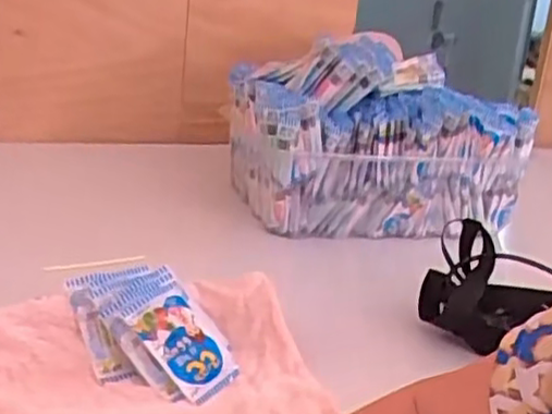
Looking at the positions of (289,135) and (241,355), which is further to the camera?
(289,135)

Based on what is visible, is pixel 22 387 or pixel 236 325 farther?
pixel 236 325

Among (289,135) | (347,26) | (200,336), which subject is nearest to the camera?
(200,336)

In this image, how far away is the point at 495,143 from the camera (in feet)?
3.342

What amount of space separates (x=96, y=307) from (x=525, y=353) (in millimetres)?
427

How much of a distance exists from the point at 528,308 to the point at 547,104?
104.8 cm

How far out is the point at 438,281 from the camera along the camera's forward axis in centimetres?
74.9

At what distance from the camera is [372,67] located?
1006 millimetres

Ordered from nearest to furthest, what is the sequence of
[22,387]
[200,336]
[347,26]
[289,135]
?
[22,387] → [200,336] → [289,135] → [347,26]

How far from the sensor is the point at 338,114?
0.987 metres

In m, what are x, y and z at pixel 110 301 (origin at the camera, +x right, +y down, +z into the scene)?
(-0.144, 0.082, 0.644)

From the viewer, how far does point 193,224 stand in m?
1.141

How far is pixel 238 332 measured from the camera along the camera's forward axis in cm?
69.1

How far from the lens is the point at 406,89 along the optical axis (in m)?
1.038

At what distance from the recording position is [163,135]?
1.569 metres

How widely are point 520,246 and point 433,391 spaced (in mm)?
1460

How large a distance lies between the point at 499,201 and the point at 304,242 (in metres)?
0.296

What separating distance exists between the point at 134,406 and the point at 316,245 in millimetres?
474

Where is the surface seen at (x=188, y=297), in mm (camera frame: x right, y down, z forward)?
(-80, 84, 682)

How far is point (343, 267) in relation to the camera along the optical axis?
1.041 metres

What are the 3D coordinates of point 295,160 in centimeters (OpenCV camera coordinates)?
(2.5, -6.0, 95.4)

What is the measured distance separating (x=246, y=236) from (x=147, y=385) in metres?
0.441

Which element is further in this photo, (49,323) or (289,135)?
(289,135)
